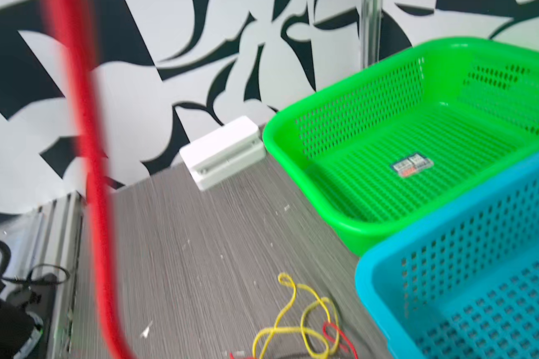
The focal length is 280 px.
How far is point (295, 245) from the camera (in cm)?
37.9
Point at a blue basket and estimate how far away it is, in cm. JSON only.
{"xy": [529, 300], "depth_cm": 27.0}
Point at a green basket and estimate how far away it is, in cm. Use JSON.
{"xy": [465, 103], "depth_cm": 46.5}
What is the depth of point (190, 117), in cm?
59.7
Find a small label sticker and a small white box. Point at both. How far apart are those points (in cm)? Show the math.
Small label sticker: pixel (417, 162), depth ~ 41.8 cm
Small white box: pixel (228, 150), depth ~ 47.7 cm
Gap in the image plane ~ 29.4 cm
Depth gap = 47.7 - 41.8 = 5.9 cm
Distance = sqrt(gap in the image plane**2 + depth gap**2) = sqrt(29.4**2 + 5.9**2) = 30.0 cm
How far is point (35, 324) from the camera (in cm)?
36.5
